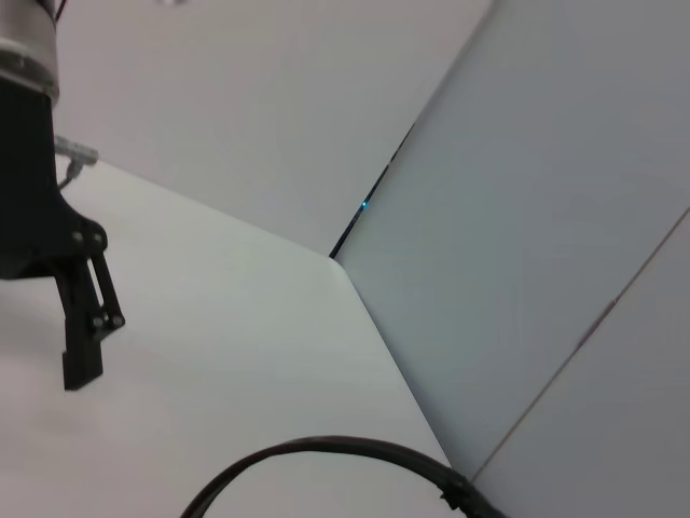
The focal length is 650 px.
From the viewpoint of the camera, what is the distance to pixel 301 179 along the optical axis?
81.4cm

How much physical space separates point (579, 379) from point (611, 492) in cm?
8.7

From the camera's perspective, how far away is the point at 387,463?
52.6 cm

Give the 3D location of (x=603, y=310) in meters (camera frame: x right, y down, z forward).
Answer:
(0.196, 0.039, 0.514)

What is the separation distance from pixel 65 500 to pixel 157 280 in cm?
26.5

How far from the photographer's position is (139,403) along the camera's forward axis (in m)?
0.43

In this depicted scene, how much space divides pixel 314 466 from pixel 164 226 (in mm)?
324

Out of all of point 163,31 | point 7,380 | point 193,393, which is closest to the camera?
point 7,380

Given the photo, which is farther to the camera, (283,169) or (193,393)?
(283,169)

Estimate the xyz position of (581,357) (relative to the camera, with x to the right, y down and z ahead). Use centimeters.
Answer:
(18.0, 7.6, 51.7)

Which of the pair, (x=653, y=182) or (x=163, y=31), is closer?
(x=653, y=182)

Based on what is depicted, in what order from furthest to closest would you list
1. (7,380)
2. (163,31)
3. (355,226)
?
(355,226)
(163,31)
(7,380)

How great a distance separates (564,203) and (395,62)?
0.965 feet

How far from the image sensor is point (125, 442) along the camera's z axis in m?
0.39

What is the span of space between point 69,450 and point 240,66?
1.585 feet

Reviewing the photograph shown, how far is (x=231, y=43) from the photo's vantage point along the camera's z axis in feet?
2.33

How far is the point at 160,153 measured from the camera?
2.457 ft

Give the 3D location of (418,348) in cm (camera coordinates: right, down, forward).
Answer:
(7.0, 9.2, 68.7)

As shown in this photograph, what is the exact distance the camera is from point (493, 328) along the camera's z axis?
0.61 meters

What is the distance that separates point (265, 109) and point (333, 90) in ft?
0.27

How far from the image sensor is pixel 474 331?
2.051 feet

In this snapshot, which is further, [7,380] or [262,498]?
[262,498]

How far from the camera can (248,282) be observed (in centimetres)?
67.4
